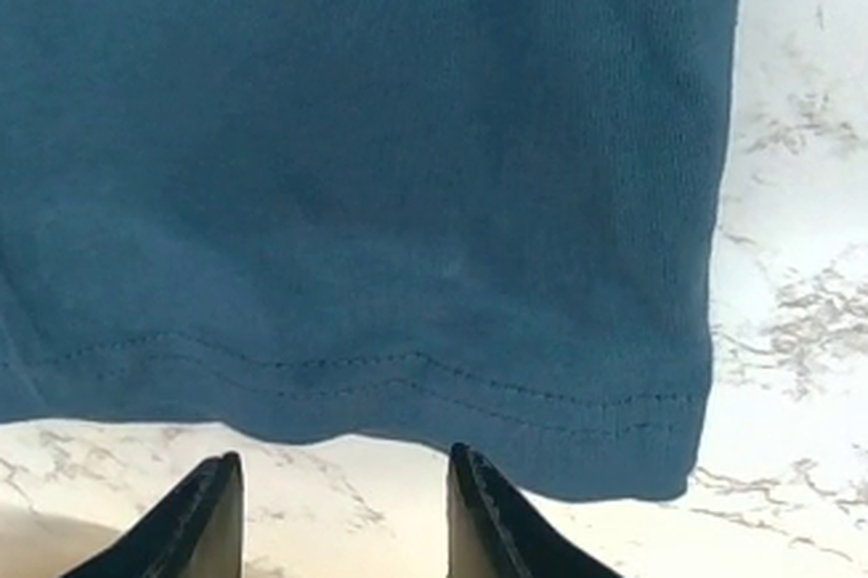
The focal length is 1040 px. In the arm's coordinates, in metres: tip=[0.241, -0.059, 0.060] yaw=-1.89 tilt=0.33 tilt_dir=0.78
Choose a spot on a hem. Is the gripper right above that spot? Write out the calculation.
Hem: pixel (364, 404)
Spot straight below the gripper: (420, 273)
Error right in the image ~ -0.009 m
Error up in the image ~ -0.031 m
Image right, in the arm's axes = (cos(yaw), sin(yaw)) = (cos(-1.89), sin(-1.89)) = (-0.314, -0.949)
Image up, in the arm's axes = (-sin(yaw), cos(yaw)) = (0.949, -0.314)
Move = error right * image right + error up * image up = -0.009 * (-0.314, -0.949) + (-0.031) * (0.949, -0.314) = (-0.027, 0.018) m
Target = tip + move = (0.241, -0.059) + (-0.027, 0.018) = (0.214, -0.041) m
Distance to move = sqrt((-0.027)**2 + 0.018**2) = 0.032 m
Lined up (within 0.02 m)? 0.032 >= 0.02, so no
